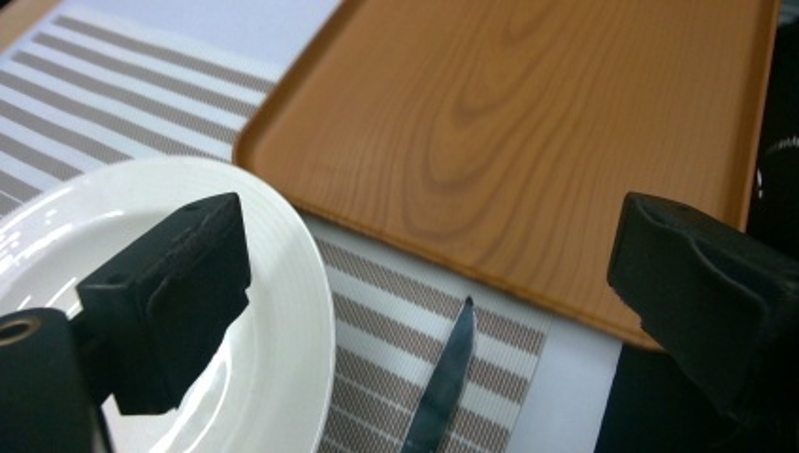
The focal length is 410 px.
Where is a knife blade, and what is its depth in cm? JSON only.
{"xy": [443, 378], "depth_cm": 18.3}
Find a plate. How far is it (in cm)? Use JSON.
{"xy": [274, 312], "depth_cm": 18.2}
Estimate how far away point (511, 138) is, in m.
0.24
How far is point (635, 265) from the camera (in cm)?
8.6
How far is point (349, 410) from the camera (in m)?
0.18
